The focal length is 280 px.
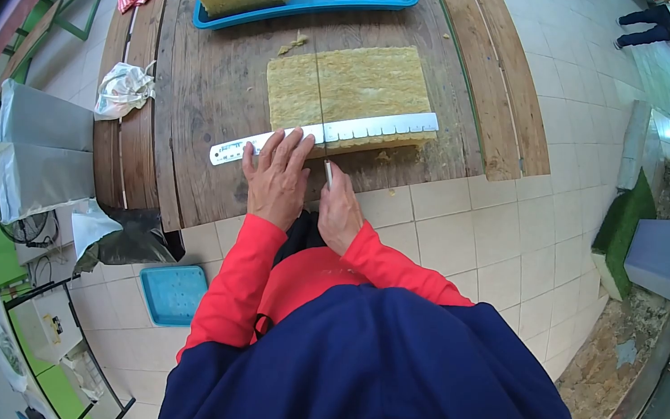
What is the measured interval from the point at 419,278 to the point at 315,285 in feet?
0.494

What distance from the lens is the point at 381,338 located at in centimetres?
23.5

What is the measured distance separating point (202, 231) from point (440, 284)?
3.826 feet

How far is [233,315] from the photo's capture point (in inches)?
11.77

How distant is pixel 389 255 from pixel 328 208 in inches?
4.03

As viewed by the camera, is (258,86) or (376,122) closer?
(376,122)

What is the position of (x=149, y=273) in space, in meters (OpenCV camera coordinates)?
(-0.942, 0.290, 1.128)

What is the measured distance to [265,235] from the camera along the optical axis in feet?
1.090

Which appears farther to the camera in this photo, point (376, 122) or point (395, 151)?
point (395, 151)

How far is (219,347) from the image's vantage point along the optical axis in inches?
10.36

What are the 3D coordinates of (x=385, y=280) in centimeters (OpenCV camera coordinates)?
(6.5, 9.2, 34.5)

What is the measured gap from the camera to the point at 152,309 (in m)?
1.145

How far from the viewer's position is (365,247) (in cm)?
36.2

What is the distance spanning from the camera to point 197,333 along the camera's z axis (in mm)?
280

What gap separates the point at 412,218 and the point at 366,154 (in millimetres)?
828

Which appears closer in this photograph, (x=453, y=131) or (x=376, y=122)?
(x=376, y=122)

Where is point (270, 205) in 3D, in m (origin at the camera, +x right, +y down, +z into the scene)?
(-0.081, -0.006, 0.338)

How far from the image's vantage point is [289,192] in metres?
0.340

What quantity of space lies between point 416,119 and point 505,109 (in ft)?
1.992

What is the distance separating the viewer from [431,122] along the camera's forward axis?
36.9cm

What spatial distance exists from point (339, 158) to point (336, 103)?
3.96 inches
